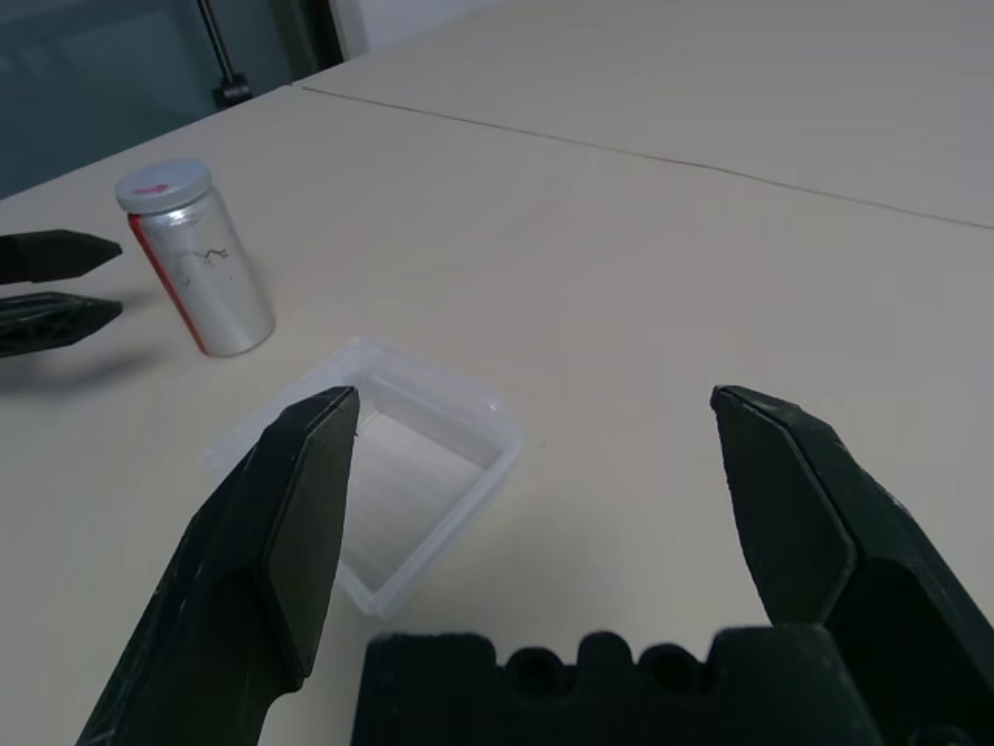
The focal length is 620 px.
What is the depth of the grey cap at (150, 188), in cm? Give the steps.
Real size ≈ 5.0 cm
Opposite edges: (117, 197), (209, 174)
Size in the image = sqrt((209 - 117)^2 + (197 - 174)^2) = 95 px
Depth = focal length * real size / size in the image = 620 * 5.0 / 95 = 32.6 cm
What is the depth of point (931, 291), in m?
0.359
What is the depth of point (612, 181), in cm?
51.4
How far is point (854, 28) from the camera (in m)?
0.734
